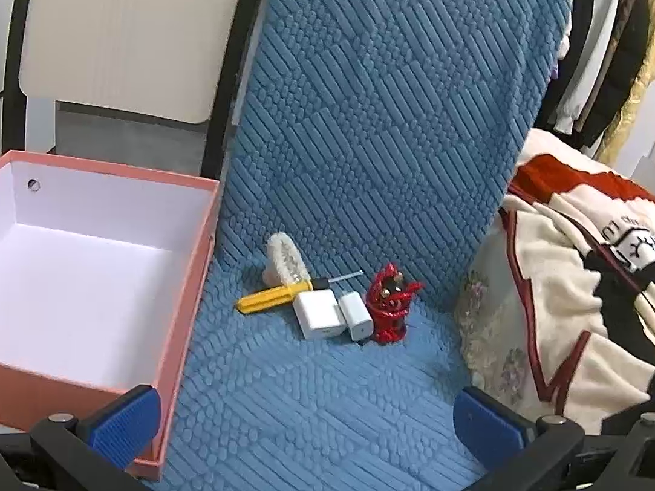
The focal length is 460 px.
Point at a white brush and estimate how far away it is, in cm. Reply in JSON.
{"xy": [286, 262], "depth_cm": 56.9}
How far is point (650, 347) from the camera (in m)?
0.396
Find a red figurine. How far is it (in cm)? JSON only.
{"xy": [389, 304], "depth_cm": 55.8}
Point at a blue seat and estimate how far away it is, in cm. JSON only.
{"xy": [309, 407], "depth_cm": 48.0}
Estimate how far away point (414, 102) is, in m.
0.509
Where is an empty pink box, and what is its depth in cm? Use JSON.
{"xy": [25, 275], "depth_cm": 50.1}
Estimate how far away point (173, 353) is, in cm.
35.5
